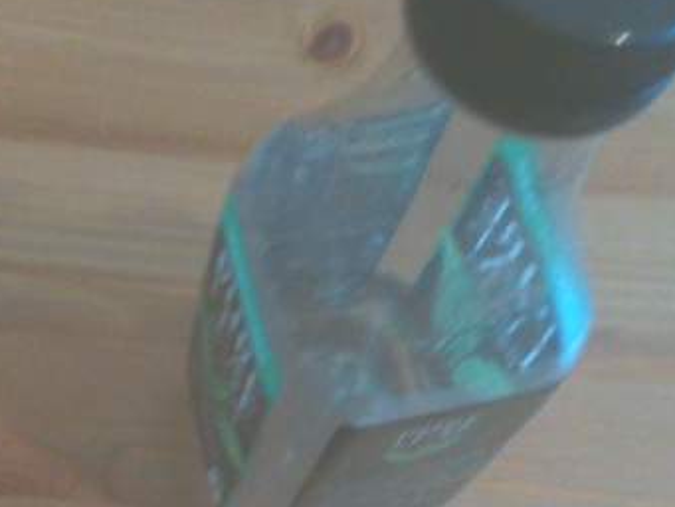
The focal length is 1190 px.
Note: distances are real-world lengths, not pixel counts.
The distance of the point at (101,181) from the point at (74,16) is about 6.0 cm.
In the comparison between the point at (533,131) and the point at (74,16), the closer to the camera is the point at (533,131).
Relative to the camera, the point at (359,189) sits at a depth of 21.8 cm.
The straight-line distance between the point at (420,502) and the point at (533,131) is 15.3 cm.
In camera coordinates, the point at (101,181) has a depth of 35.6 cm.
